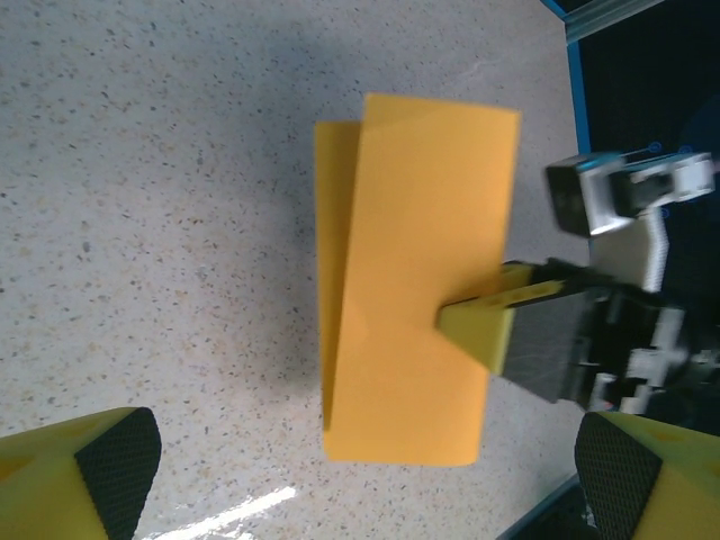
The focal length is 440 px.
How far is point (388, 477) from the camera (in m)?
0.361
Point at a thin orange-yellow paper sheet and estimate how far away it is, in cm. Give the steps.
Pixel: (413, 182)
Edges: (385, 462), (420, 99)
Size in the image = sqrt((420 - 385)^2 + (462 - 99)^2) = 365 px
Physical size: about 19.1 cm
Distance from the camera = focal length * physical size / size in the image = 440 * 19.1 / 365 = 23.0 cm
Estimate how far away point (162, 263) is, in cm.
25.5
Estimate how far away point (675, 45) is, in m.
0.677
